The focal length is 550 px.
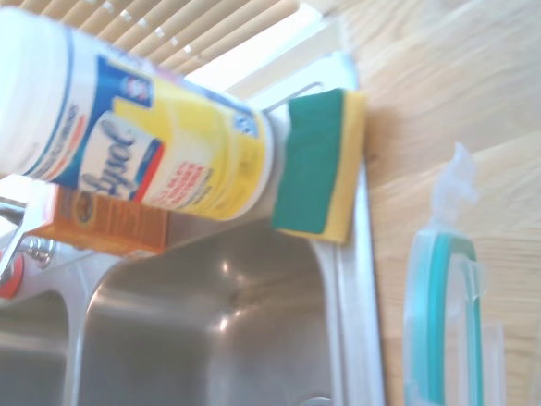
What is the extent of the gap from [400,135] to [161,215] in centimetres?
26.9

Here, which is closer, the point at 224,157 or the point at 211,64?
the point at 224,157

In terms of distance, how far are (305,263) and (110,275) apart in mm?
283

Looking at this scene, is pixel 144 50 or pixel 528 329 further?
pixel 144 50

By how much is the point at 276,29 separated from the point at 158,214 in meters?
0.238

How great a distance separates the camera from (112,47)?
37.3 cm

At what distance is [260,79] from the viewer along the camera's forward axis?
51.2 cm

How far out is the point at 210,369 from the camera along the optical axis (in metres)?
0.532

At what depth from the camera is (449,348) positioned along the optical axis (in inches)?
12.67

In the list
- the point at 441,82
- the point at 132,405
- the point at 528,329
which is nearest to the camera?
the point at 528,329

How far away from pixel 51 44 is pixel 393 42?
0.756 ft

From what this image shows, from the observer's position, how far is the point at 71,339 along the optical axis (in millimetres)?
645

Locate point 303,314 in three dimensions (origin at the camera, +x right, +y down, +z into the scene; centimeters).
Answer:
(2.6, 8.6, 42.5)

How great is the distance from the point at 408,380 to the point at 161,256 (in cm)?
30.3

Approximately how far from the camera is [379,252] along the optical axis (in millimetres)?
373

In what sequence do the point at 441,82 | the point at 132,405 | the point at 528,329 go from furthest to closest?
the point at 132,405 > the point at 441,82 > the point at 528,329

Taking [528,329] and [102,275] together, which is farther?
[102,275]

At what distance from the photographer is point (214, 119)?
0.420m

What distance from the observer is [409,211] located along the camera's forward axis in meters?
0.363

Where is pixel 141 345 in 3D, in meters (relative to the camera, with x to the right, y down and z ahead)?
(-0.135, 0.150, 0.588)

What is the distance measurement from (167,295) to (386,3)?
333 mm

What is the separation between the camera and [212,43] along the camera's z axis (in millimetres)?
651

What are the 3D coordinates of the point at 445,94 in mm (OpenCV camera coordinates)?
(114, -71, 362)
